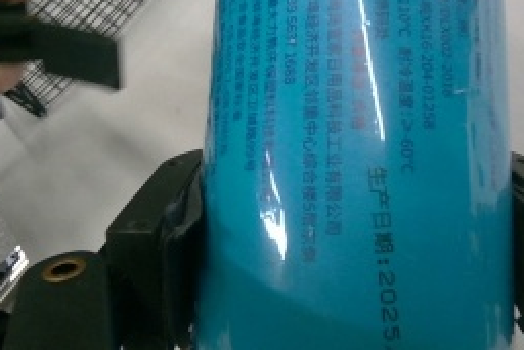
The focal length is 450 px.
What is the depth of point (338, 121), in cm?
6.8
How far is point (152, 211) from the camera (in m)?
0.073
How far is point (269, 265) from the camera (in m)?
0.067
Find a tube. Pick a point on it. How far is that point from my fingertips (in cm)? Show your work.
Where the fingertips would meet: at (341, 179), depth ~ 11.2 cm
Tube: at (353, 308), depth ~ 6.4 cm
Ahead = object depth - fingertip depth = 6.4 - 11.2 = -4.8 cm
Right of the fingertips ~ -0.2 cm
Down from the fingertips ~ 1.6 cm
Total distance = sqrt(ahead**2 + right**2 + down**2) = sqrt((-4.8)**2 + (-0.2)**2 + 1.6**2) = 5.1 cm
